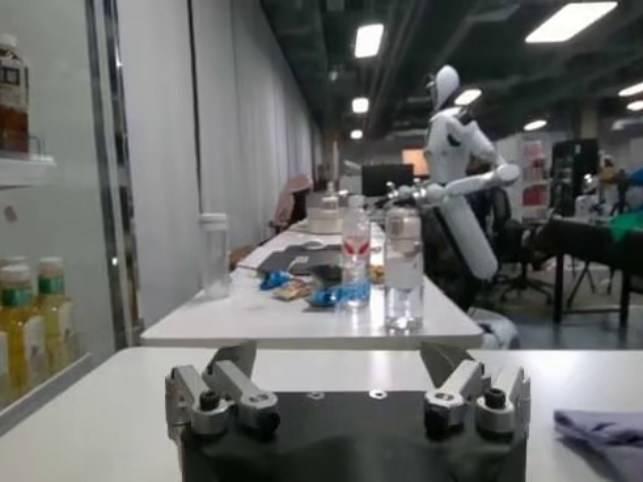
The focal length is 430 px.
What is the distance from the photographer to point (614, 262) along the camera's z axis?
2.47 metres

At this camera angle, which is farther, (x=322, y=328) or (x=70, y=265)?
(x=70, y=265)

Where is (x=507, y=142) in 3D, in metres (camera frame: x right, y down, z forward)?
(2.225, -1.182, 5.225)

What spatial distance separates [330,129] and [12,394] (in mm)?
7523

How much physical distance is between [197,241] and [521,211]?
3.91 metres

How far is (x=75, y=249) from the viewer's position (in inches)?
35.12

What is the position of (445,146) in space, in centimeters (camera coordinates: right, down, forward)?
(64.0, -48.8, 224.6)

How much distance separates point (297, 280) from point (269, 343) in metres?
0.34

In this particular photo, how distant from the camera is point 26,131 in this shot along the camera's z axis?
696mm

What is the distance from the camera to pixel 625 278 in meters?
3.06

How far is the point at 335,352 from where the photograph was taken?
0.65 metres

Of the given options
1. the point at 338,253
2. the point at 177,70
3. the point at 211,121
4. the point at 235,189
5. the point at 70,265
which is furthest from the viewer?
the point at 235,189

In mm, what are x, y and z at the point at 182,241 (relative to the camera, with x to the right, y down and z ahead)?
(-923, 5, 2846)

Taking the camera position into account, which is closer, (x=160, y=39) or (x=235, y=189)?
(x=160, y=39)

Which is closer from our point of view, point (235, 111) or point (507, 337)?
point (507, 337)

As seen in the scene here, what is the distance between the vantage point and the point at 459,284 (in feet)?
8.31

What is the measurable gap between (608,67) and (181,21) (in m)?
6.96

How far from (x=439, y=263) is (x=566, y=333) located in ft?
3.25

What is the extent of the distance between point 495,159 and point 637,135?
6.48 meters

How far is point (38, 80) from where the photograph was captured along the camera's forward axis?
0.83m

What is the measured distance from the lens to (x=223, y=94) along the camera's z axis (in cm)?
378.7

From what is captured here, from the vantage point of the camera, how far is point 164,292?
2.55m

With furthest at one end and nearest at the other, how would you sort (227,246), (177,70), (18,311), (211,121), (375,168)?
1. (375,168)
2. (211,121)
3. (177,70)
4. (227,246)
5. (18,311)
